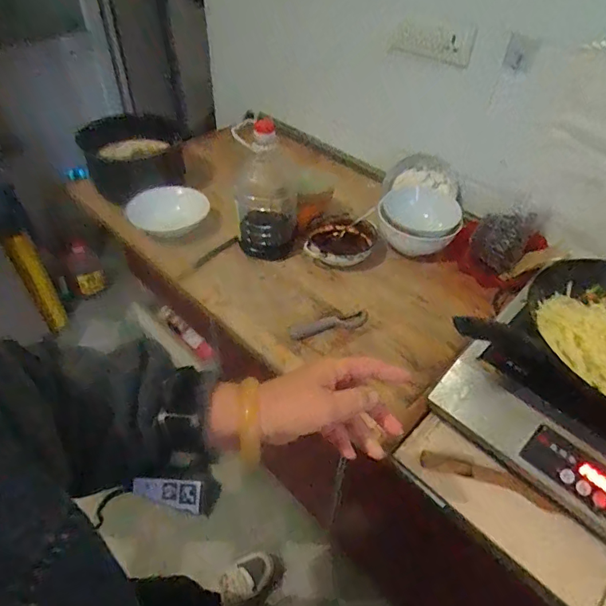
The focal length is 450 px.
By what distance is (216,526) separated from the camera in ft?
4.448

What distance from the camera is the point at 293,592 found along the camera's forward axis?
50.93 inches

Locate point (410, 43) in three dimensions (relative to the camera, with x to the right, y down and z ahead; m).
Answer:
(0.225, -0.541, 0.929)

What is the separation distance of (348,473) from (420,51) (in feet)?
3.709

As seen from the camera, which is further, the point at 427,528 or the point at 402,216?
the point at 427,528

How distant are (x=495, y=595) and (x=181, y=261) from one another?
1.160m

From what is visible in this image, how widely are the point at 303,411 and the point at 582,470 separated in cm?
45.6

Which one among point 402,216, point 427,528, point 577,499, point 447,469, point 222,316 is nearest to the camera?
point 577,499

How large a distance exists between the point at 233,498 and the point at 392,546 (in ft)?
1.612

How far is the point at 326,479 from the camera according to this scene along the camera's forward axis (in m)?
1.368

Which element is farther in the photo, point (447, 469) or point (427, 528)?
point (427, 528)

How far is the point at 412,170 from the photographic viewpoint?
1.124 meters

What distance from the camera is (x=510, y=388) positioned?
67.1 cm

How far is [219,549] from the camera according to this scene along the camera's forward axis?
133.9 centimetres

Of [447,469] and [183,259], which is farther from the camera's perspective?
[183,259]

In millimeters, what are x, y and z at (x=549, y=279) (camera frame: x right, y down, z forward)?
(431, -42, 778)

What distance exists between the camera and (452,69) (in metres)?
0.962

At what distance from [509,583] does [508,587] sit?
0.42 inches

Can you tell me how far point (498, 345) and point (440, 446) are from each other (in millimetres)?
181

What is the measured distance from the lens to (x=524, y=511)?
2.059ft

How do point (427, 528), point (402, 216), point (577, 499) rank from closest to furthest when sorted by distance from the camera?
point (577, 499), point (402, 216), point (427, 528)

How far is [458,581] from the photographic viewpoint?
47.44 inches

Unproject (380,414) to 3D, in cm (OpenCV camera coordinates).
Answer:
(7.4, 10.6, 42.2)
